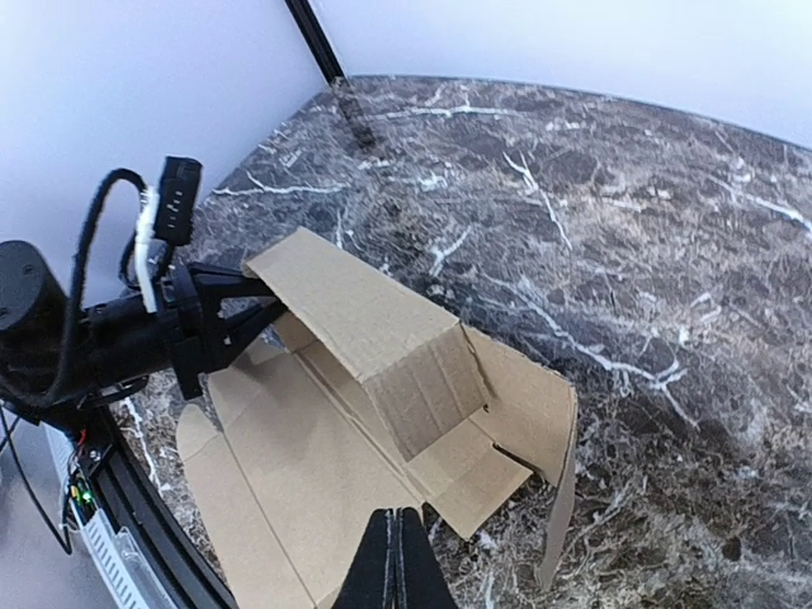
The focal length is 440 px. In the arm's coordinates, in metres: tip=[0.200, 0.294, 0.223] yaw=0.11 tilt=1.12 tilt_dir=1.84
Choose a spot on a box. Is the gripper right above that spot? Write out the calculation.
Box: pixel (385, 405)
Going straight down, the gripper lands at: (495, 563)
Offset right in the picture ≈ -0.018 m
Offset up in the picture ≈ 0.053 m
Picture right, in the arm's axes = (cos(yaw), sin(yaw)) = (cos(0.11), sin(0.11)) = (0.994, 0.110)
Picture up, in the arm's axes = (-sin(yaw), cos(yaw)) = (-0.110, 0.994)
Move = offset right × picture right + offset up × picture up = -0.018 × (0.994, 0.110) + 0.053 × (-0.110, 0.994) = (-0.024, 0.051) m
New position = tip + move = (0.200, 0.294) + (-0.024, 0.051) = (0.176, 0.345) m
Distance to move = √((-0.024)² + 0.051²) = 0.056 m
Lined up (within 0.02 m)? 0.056 ≥ 0.02, so no
